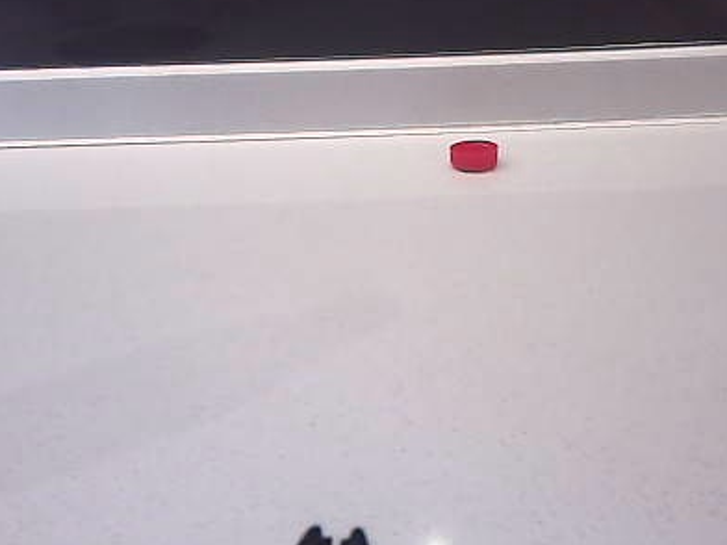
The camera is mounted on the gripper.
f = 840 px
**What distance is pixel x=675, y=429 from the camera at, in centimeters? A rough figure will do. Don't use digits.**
thirty centimetres

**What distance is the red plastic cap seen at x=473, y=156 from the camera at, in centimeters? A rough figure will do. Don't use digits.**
fifty-six centimetres

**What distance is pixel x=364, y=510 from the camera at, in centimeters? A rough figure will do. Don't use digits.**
twenty-eight centimetres

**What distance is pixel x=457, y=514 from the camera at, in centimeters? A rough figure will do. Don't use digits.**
twenty-seven centimetres

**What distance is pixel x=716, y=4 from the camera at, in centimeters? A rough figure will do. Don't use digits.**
sixty-one centimetres

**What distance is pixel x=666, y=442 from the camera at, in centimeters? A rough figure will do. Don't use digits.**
thirty centimetres

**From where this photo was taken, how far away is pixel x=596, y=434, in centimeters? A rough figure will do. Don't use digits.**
thirty centimetres

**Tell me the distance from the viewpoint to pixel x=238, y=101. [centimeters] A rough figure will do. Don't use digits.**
sixty-four centimetres

